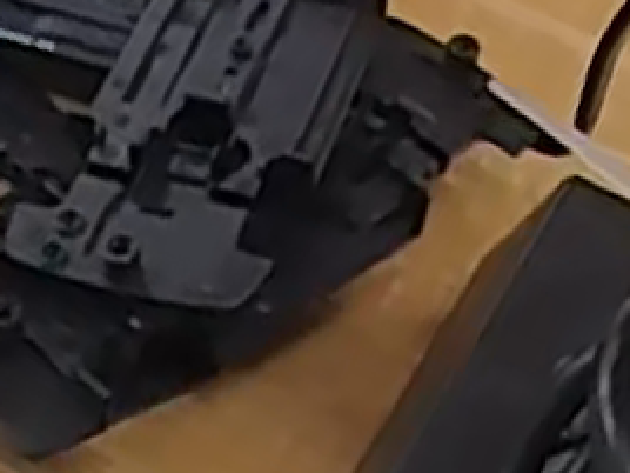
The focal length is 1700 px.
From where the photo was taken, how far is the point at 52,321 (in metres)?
0.29

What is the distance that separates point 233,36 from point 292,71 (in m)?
0.01

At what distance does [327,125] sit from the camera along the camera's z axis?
0.33m

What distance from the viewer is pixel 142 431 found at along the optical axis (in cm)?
30.9

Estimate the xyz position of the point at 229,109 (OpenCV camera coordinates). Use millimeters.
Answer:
(-16, -24, 327)

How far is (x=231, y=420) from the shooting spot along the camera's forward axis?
0.31 metres

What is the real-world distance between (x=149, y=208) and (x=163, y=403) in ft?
0.12

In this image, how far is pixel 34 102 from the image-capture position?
1.134 feet

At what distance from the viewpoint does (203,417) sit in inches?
12.27

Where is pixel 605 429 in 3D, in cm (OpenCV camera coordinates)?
(3.2, 2.2, 19.5)

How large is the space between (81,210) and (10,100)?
53 millimetres

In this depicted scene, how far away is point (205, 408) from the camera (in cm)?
31.3

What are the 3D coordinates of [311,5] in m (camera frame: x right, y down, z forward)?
(-0.001, -0.047, 0.349)

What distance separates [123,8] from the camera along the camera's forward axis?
1.149 feet

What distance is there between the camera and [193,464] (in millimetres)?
307

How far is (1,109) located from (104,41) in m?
0.03
